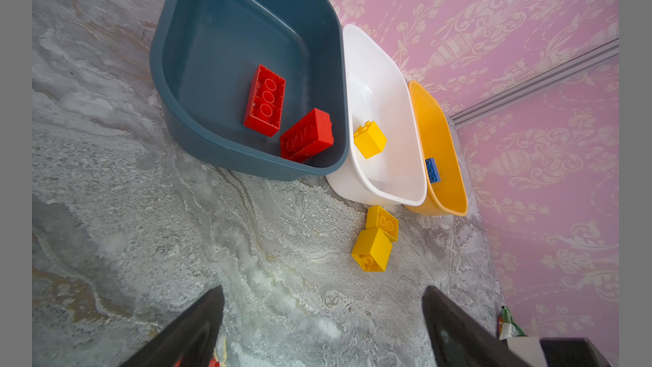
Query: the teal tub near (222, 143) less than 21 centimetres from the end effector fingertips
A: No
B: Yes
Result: B
